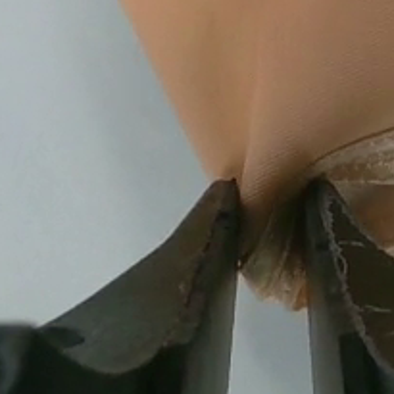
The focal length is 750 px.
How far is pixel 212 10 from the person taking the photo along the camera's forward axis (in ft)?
0.427

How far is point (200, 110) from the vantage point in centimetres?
14.0

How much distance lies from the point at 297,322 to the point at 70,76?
0.074m

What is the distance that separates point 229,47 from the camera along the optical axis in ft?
0.428

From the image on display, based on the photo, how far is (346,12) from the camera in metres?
0.114

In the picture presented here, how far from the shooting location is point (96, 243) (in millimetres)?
181

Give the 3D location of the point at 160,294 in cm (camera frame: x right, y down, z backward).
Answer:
(-0.4, 1.1, -9.2)

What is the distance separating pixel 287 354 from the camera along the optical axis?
0.544 ft

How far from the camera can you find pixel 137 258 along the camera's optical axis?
0.580 ft

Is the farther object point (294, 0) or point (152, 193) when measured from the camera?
point (152, 193)

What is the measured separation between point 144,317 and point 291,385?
0.299 ft

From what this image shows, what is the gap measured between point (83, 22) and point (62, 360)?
0.435ft

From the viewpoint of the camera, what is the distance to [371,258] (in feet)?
0.335

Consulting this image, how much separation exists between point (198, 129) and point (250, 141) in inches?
0.72

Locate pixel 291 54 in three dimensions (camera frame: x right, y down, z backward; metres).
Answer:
(0.015, -0.023, -0.119)

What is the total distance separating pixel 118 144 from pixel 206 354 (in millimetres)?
80

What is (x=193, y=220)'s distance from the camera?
12.3 centimetres

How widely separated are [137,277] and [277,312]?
0.071 m

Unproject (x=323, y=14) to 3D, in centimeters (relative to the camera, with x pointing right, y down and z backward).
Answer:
(2.0, -2.9, -11.5)

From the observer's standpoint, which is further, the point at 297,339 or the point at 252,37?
the point at 297,339

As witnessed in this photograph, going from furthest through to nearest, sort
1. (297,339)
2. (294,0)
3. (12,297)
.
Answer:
(12,297)
(297,339)
(294,0)

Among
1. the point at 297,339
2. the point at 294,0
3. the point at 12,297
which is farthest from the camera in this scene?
the point at 12,297
